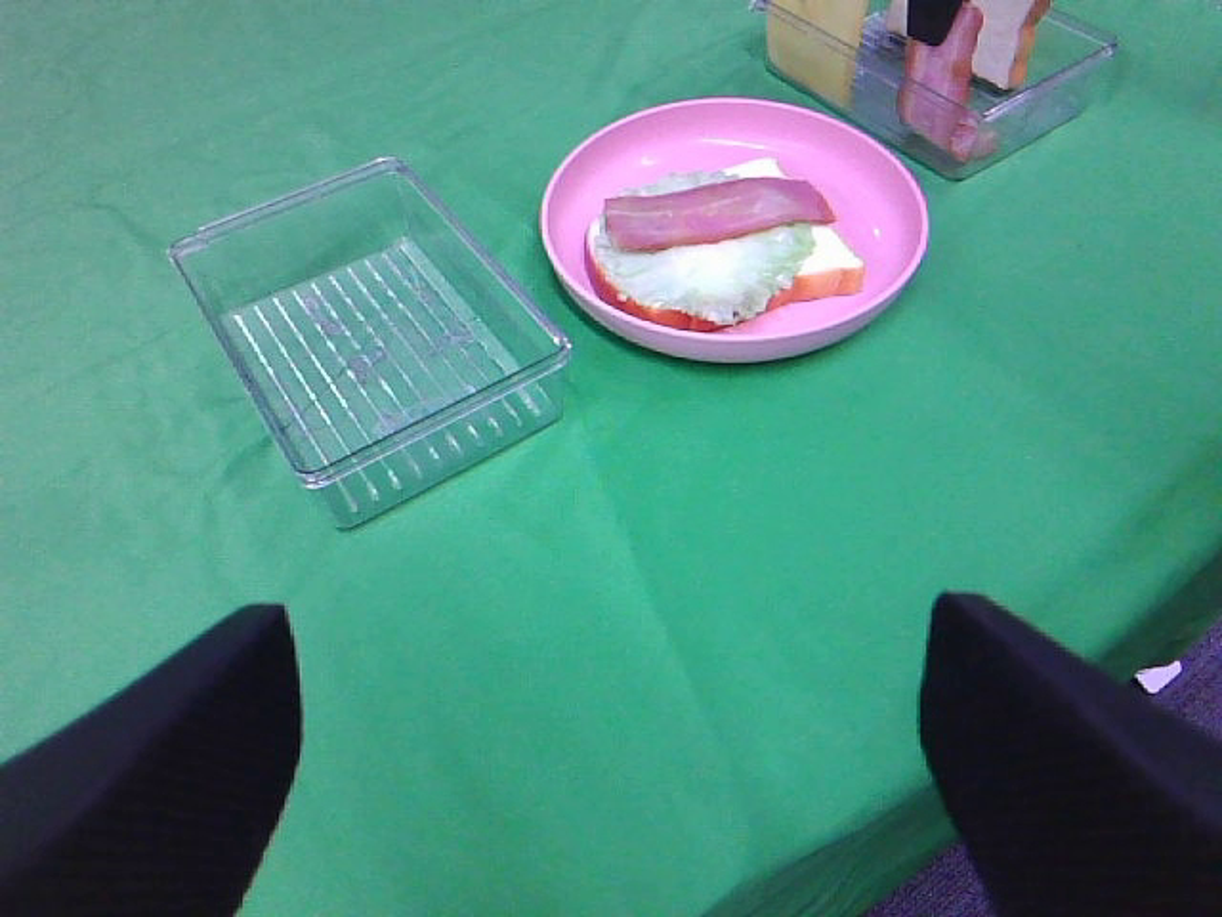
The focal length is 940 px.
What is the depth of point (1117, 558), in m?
0.407
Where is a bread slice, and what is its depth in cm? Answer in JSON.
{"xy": [833, 268], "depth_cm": 49.7}
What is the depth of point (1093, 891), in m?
0.084
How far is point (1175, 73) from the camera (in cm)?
64.3
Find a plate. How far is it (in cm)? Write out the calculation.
Position in the image: (875, 199)
Edges: (541, 230), (927, 230)
Apparent size = 927 - 541 = 386 px
True size ≈ 20.7 cm
Depth = focal length * true size / apparent size = 940 * 20.7 / 386 = 50.4 cm
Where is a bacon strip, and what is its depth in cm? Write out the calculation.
Position in the image: (732, 209)
Edges: (605, 227), (821, 196)
Apparent size = sqrt((821 - 605)^2 + (227 - 196)^2) = 218 px
True size ≈ 12.4 cm
Depth = focal length * true size / apparent size = 940 * 12.4 / 218 = 53.5 cm
